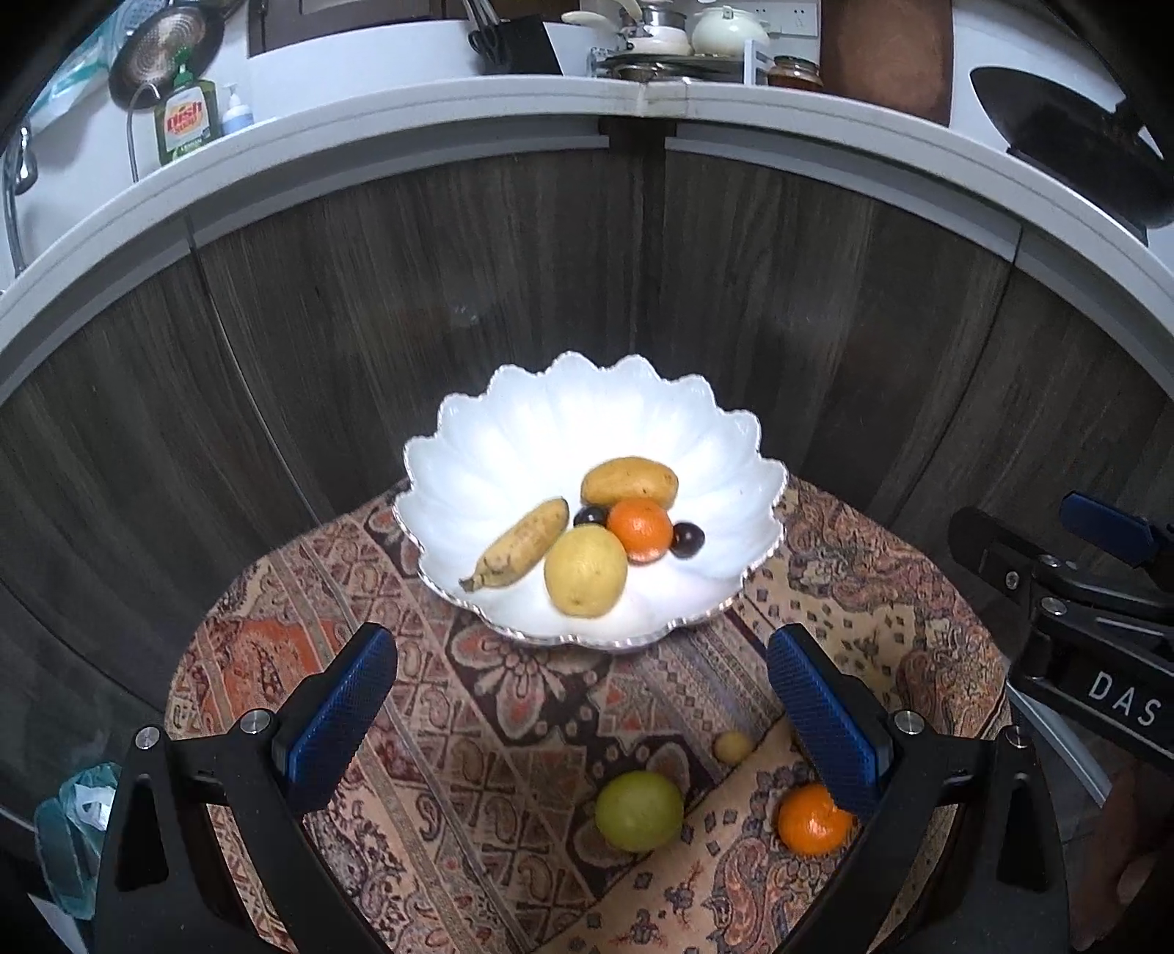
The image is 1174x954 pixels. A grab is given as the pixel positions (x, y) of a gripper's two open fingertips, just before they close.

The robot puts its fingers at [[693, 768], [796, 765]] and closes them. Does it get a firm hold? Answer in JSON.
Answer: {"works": false, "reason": "slips"}

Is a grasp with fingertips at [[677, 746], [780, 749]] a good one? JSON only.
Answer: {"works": true}

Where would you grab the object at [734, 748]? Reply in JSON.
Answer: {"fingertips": [[711, 723], [748, 775]]}

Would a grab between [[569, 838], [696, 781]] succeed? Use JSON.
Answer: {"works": true}

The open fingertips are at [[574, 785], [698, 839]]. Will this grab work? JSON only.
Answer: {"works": true}

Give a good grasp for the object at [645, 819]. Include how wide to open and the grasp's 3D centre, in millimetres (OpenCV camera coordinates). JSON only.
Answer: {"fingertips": [[610, 764], [663, 862]], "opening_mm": 70, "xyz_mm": [31, 178, 209]}

